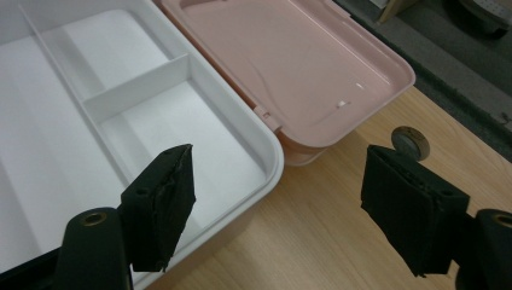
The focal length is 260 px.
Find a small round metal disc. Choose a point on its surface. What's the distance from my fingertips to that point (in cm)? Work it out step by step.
Where the fingertips would meet: at (276, 160), depth ≈ 11.2 cm
Small round metal disc: at (412, 144), depth ≈ 33.7 cm
Forward = object depth − fingertip depth = 33.7 − 11.2 = 22.5 cm
Right of the fingertips ≈ 19.4 cm
Down from the fingertips ≈ -0.7 cm
Straight-line distance = √(forward² + right² + down²) = √(22.5² + 19.4² + (-0.7)²) = 29.7 cm
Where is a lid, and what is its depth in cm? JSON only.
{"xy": [290, 54], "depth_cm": 24.9}
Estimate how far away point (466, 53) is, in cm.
133.3
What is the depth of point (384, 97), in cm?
23.4
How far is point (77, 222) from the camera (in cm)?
6.2
